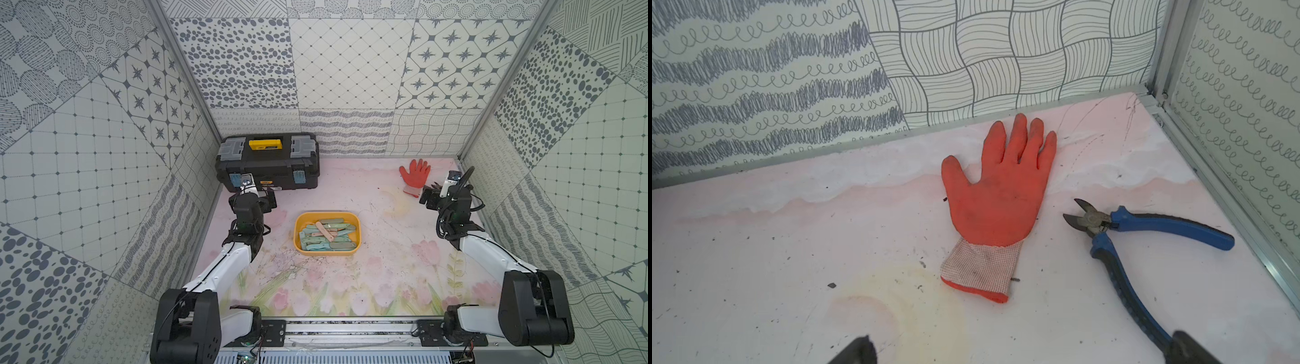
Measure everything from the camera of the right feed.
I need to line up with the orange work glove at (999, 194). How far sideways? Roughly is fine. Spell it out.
Two centimetres to the left
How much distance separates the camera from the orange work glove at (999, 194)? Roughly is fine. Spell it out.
Thirty-two centimetres
